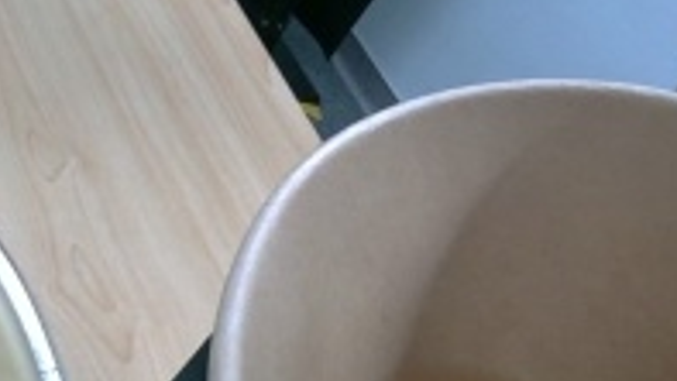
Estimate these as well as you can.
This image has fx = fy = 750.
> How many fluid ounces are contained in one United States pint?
One United States pint contains 16 US fluid ounces.
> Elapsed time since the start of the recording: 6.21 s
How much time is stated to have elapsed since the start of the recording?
The stated elapsed time is 6.21 seconds.
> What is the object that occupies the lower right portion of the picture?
A round, brown, open-topped container
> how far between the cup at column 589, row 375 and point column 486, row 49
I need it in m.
1.59 metres
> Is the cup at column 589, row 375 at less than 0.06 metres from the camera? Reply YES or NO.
NO
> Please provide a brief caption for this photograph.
Close view into a brown container
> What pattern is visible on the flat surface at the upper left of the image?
Light wood grain
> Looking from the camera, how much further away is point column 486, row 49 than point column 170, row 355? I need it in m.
1.32 metres behind.
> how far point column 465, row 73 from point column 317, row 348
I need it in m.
My estimate is 1.65 metres.
